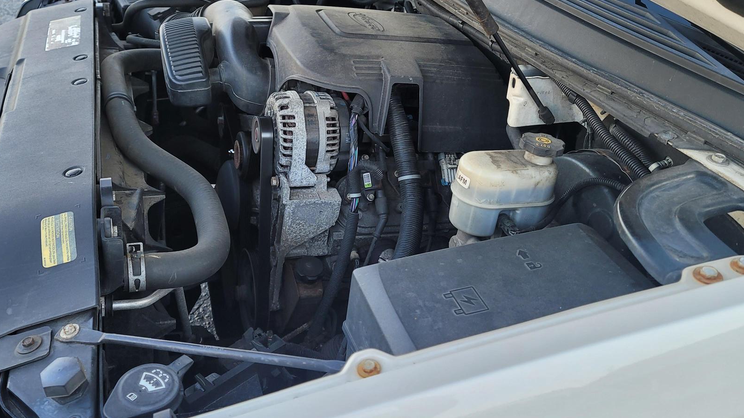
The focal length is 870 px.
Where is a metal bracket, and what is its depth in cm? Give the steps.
Position in the image: (196, 349)
Opposite edges: (59, 332), (341, 368)
Apparent size = sqrt((341 - 59)^2 + (368 - 332)^2) = 284 px
Actual size: about 26.9 cm
Distance from the camera = focal length * actual size / apparent size = 870 * 26.9 / 284 = 82.4 cm
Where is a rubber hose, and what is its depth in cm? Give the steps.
Position in the image: (167, 173)
Opposite edges: (115, 54), (204, 279)
Apparent size = sqrt((204 - 115)^2 + (279 - 54)^2) = 242 px
Actual size: about 33.4 cm
Distance from the camera = focal length * actual size / apparent size = 870 * 33.4 / 242 = 120.1 cm
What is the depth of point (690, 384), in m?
0.766
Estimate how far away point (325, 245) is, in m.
1.230
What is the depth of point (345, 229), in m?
1.186
